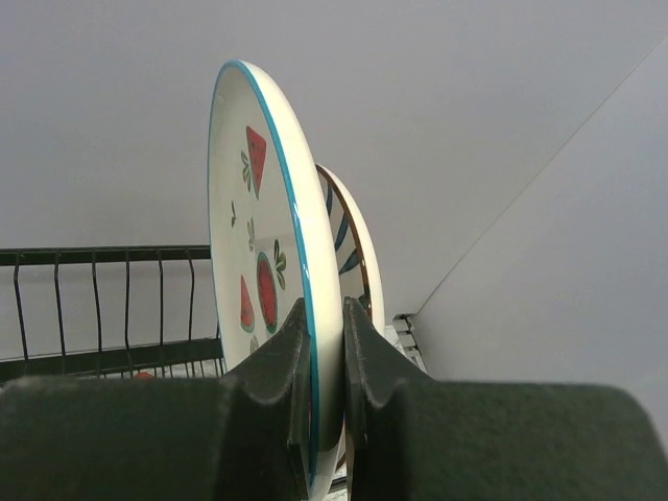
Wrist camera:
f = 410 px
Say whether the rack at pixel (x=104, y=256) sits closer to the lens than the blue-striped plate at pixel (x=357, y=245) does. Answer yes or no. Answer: No
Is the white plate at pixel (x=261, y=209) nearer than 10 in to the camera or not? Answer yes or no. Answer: Yes
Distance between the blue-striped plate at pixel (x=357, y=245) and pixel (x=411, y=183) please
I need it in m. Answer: 0.275
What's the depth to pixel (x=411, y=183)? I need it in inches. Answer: 17.9
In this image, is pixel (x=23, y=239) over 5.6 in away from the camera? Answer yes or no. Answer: Yes
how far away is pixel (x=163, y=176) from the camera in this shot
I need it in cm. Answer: 35.0
